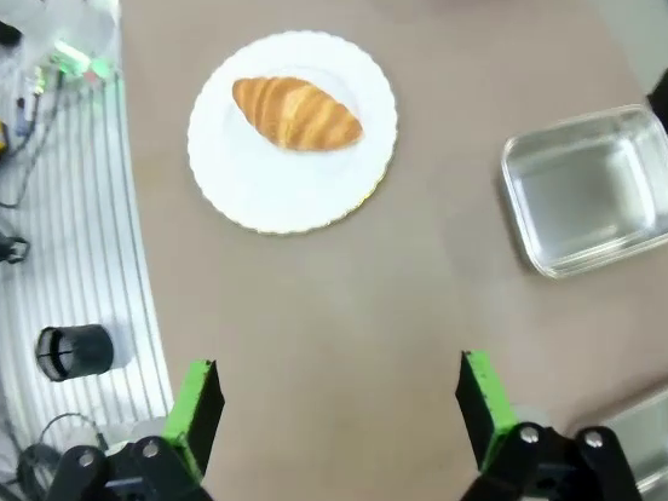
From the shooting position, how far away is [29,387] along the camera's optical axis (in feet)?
2.114

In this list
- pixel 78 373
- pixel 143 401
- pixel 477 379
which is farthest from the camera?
pixel 143 401

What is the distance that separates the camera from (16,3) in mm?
461

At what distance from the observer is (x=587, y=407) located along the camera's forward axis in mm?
363

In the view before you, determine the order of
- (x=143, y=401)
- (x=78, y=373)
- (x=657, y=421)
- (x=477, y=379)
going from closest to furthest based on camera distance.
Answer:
(x=477, y=379), (x=657, y=421), (x=78, y=373), (x=143, y=401)

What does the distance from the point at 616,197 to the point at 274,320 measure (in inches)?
14.60

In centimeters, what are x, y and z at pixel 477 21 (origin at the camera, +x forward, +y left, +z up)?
(42.5, -16.3, 25.6)

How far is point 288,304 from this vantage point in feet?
1.393

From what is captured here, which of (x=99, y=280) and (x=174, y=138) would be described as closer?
(x=174, y=138)

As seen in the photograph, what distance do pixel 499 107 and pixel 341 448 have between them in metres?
0.378

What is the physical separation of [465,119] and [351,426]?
0.325 metres

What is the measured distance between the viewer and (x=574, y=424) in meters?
0.363

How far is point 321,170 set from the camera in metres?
0.424

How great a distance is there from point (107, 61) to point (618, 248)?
0.821 m

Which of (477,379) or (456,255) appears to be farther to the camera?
(456,255)

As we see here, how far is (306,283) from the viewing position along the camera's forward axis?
0.424m

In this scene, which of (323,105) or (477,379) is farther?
(323,105)

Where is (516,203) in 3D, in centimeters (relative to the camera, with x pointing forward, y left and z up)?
(35.2, -15.7, 4.0)

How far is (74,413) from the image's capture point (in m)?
0.614

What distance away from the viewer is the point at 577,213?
38.5cm

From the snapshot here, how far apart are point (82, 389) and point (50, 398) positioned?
0.097 m

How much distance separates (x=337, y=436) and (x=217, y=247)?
8.97 inches

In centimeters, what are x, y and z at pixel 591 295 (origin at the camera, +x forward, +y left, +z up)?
(37.6, -25.3, -4.5)
